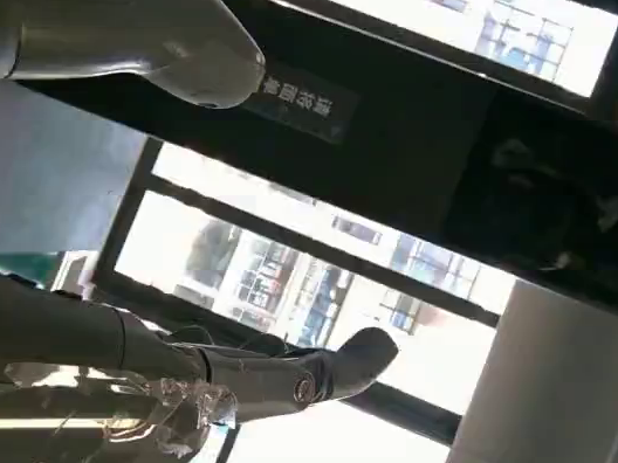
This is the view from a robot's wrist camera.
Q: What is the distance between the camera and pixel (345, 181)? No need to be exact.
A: About 44 cm.
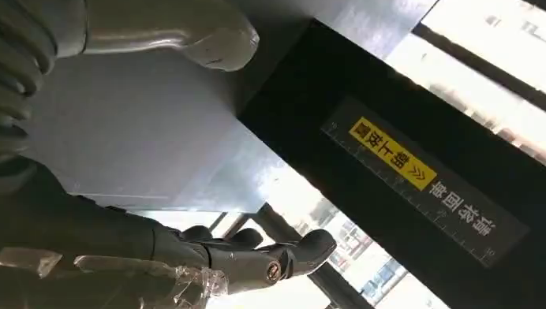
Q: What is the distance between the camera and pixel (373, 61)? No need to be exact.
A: About 37 cm.
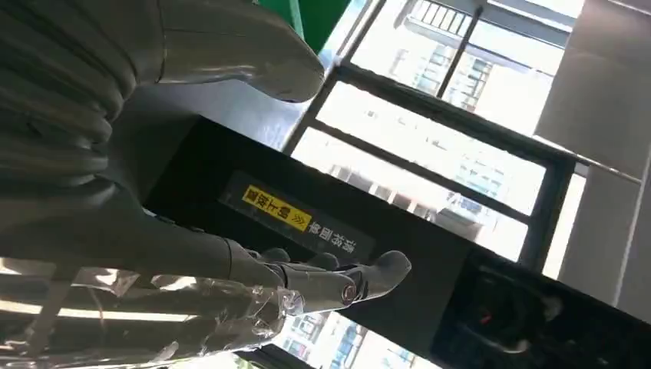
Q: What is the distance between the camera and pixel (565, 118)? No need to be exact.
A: About 196 cm.
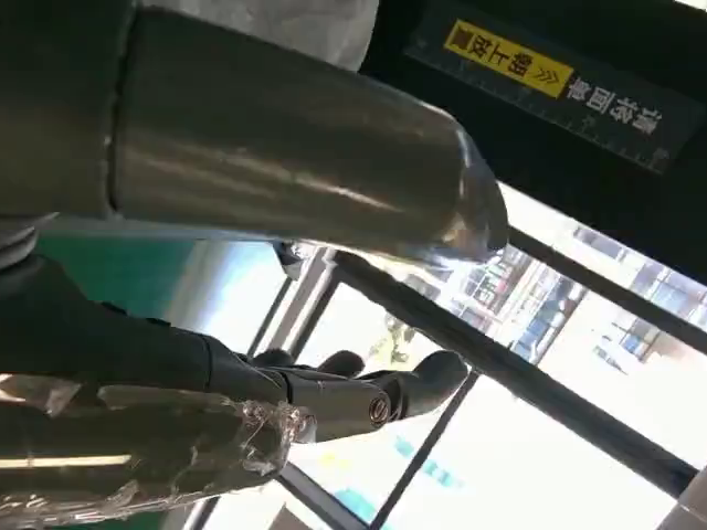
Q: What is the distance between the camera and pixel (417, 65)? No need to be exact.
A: About 37 cm.
